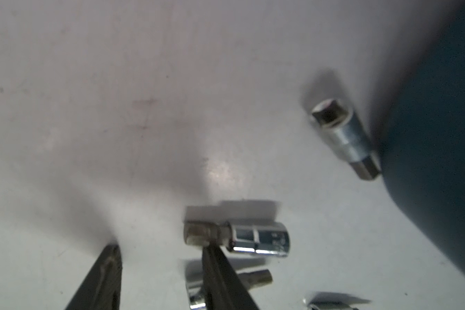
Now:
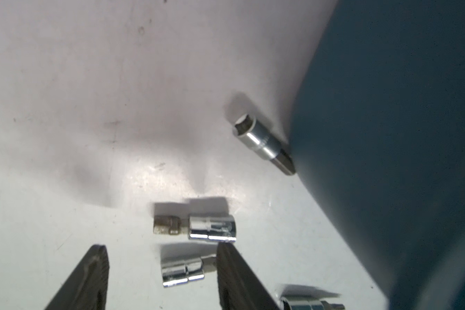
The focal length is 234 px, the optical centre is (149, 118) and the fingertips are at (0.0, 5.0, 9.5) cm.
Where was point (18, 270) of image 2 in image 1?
[7, 278]
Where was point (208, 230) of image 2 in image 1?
[255, 242]
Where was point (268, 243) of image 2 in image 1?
[311, 251]
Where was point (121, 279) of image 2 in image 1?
[135, 288]
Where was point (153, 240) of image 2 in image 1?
[180, 249]
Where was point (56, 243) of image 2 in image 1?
[56, 249]
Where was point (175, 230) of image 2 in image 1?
[214, 241]
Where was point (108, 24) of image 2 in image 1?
out of view
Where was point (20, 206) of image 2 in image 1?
[10, 205]
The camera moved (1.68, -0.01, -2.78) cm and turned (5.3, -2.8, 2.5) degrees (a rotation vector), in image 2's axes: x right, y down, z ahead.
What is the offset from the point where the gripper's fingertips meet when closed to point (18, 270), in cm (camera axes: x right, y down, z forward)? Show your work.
Same point in image 1: (7, 278)
Lens distortion: small
Corrected for the turn = (7, 278) rotated by (-5.3, 2.8, -2.5) degrees = (21, 313)
Parallax in y = 313 - 270 = 43 px
Pixels from centre = 313 - 118 = 195 px
Depth = (focal length · move down - pixels from centre · move ahead) / parallax = (234 · (-0.01) - 195 · (-2.78)) / 43 = (-2.34 - (-542.1)) / 43 = 539.76 / 43 = 12.6 cm
Right of the camera ≈ -7.1 cm
Down from the camera ≈ 7.7 cm
From the fingertips = (right, down, depth) - fingertips = (-7.1, 7.7, 12.6) - (0.0, 5.0, 9.5) = (-7.1, 2.7, 3.1) cm
Between the fingers? no
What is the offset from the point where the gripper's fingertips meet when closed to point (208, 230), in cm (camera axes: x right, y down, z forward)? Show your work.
Same point in image 1: (255, 242)
Lens distortion: small
Corrected for the turn = (255, 242) rotated by (-5.3, 2.8, -2.5) degrees = (282, 269)
Parallax in x = 282 - 208 = 74 px
Pixels from centre = 282 - 149 = 133 px
Depth = (focal length · move right - pixels from centre · move ahead) / parallax = (234 · 1.68 - 133 · (-2.78)) / 74 = (393.12 - (-369.74)) / 74 = 762.86 / 74 = 10.3 cm
Right of the camera ≈ 2.6 cm
Down from the camera ≈ 4.6 cm
From the fingertips = (right, down, depth) - fingertips = (2.6, 4.6, 10.3) - (0.0, 5.0, 9.5) = (2.6, -0.4, 0.8) cm
Between the fingers? maybe
